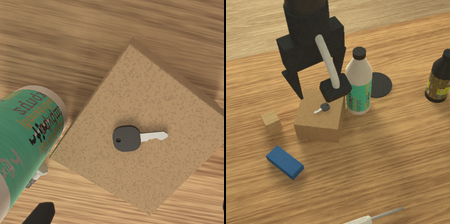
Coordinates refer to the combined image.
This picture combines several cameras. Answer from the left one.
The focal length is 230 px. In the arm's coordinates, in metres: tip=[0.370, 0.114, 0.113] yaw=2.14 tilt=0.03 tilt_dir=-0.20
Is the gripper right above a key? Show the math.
Key: at (133, 137)
Spot straight below the gripper: (139, 135)
Gap right in the picture ≈ -0.005 m
Gap up in the picture ≈ -0.003 m
Picture right, in the arm's axes = (cos(yaw), sin(yaw)) = (cos(2.14), sin(2.14)) = (-0.539, 0.842)
Picture up, in the arm's axes = (-sin(yaw), cos(yaw)) = (-0.842, -0.539)
Move = gap right × picture right + gap up × picture up = -0.005 × (-0.539, 0.842) + (-0.003) × (-0.842, -0.539) = (0.005, -0.003) m
New position = tip + move = (0.370, 0.114) + (0.005, -0.003) = (0.375, 0.111) m
Length of the move = √(0.005² + (-0.003)²) = 0.006 m
Lined up (within 0.02 m)? 0.006 < 0.02, so yes
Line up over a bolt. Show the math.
Bolt: at (39, 172)
Spot straight below the gripper: (139, 135)
Gap right in the picture ≈ -0.115 m
Gap up in the picture ≈ -0.076 m
Picture right, in the arm's axes = (cos(yaw), sin(yaw)) = (cos(2.14), sin(2.14)) = (-0.539, 0.842)
Picture up, in the arm's axes = (-sin(yaw), cos(yaw)) = (-0.842, -0.539)
Move = gap right × picture right + gap up × picture up = -0.115 × (-0.539, 0.842) + (-0.076) × (-0.842, -0.539) = (0.126, -0.056) m
New position = tip + move = (0.370, 0.114) + (0.126, -0.056) = (0.496, 0.058) m
Length of the move = √(0.126² + (-0.056)²) = 0.138 m
Lined up before moving (within 0.02 m)? 0.138 ≥ 0.02, so no
